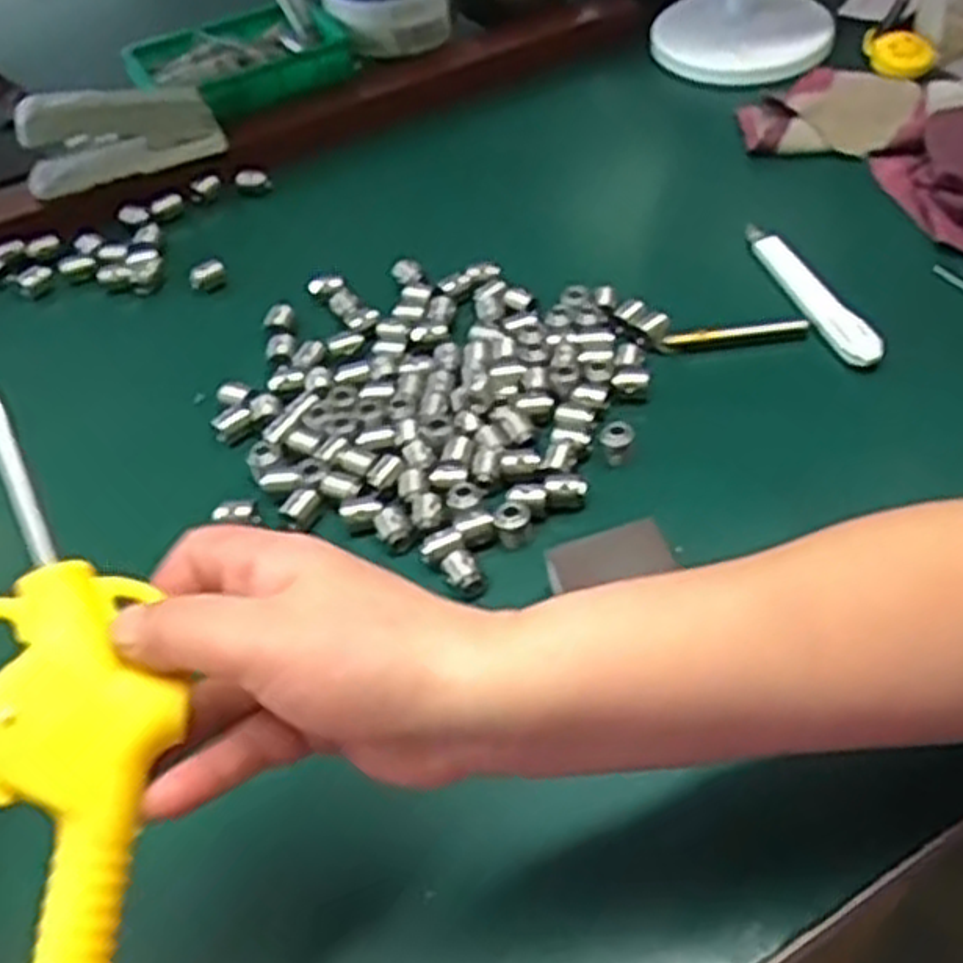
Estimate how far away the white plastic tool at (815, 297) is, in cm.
62.5
